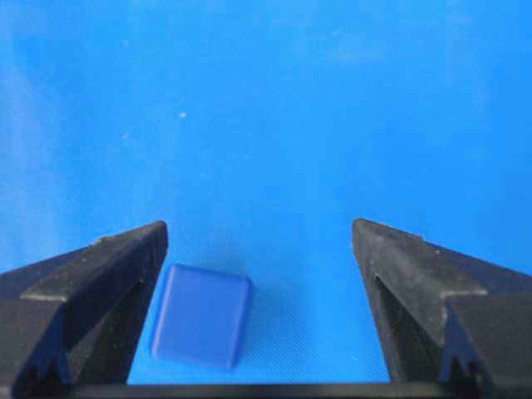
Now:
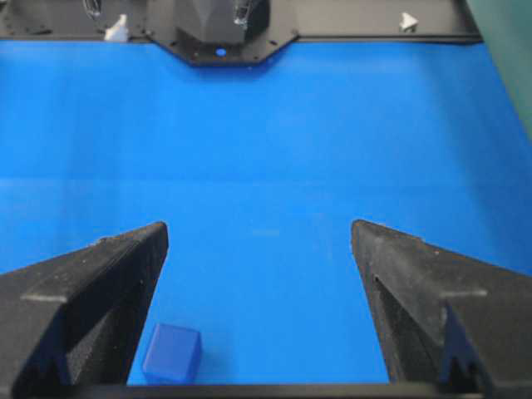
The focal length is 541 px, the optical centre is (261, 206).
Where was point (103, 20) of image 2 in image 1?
out of view
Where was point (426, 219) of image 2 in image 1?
out of view
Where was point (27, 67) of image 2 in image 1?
out of view
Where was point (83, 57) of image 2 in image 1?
out of view
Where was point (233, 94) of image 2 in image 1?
out of view
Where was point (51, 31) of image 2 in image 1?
out of view
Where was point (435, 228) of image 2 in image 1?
out of view
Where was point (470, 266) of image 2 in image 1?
on the gripper
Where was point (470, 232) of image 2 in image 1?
out of view
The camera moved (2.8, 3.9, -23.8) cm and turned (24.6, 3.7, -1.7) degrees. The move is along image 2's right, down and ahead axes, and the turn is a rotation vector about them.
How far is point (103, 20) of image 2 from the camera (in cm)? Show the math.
In image 1: out of view, so can't triangulate
Depth ≈ 72.7 cm
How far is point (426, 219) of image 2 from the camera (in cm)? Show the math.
In image 1: out of view, so can't triangulate
Depth ≈ 54.1 cm
